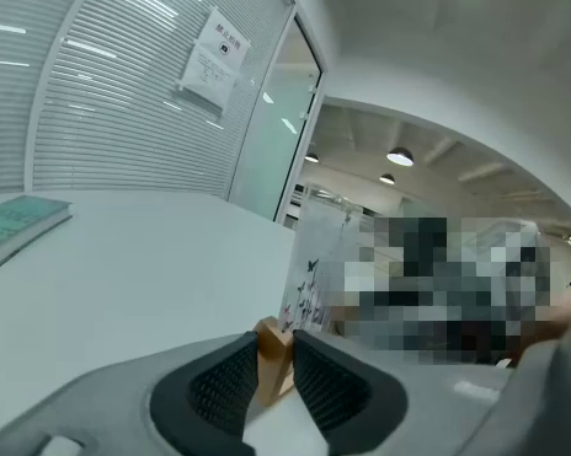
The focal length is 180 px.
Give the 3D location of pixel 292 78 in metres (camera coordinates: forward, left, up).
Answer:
(1.469, -0.071, 1.390)

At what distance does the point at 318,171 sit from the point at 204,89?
3909 millimetres

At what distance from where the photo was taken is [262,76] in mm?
1085

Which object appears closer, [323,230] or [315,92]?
[323,230]

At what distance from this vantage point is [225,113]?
981 millimetres

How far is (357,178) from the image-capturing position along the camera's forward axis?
4.176m

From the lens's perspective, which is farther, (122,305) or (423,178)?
(423,178)

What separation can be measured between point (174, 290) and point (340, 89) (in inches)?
101.41

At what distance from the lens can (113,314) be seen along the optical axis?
16.0 cm

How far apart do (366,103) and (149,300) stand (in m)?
2.492

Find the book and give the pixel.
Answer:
[6, 228]

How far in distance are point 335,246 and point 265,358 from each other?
0.090 m

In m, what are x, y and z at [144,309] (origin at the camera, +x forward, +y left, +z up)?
(0.190, 0.182, -0.103)

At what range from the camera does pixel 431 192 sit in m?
3.716

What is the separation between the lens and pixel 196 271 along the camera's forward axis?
31.2 centimetres

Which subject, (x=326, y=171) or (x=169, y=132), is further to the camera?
(x=326, y=171)

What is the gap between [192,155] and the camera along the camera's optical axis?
0.900 m

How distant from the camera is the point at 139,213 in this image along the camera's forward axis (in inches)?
18.09
